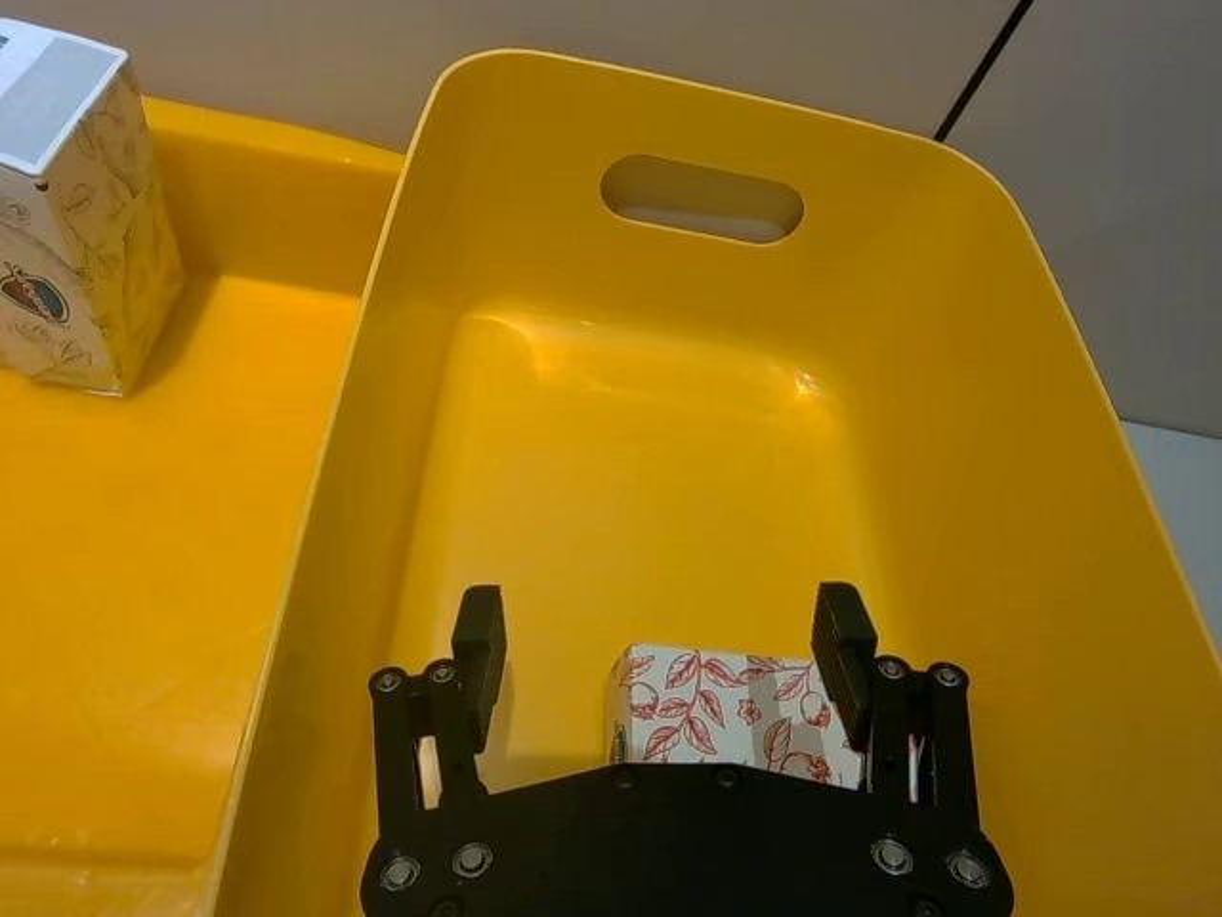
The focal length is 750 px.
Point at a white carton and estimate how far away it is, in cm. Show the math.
Pixel: (90, 268)
Endpoints: (91, 42), (91, 388)
Size in pixels = 388 − 42 = 346 px
True size ≈ 11.1 cm
Depth = focal length × true size ÷ size in pixels = 750 × 11.1 ÷ 346 = 24.1 cm
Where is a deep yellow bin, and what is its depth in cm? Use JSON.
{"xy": [646, 428], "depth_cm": 31.9}
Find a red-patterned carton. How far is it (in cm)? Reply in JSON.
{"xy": [680, 705], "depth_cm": 22.7}
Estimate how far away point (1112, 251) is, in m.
0.307
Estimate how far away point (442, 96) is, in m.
0.229
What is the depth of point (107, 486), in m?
0.254
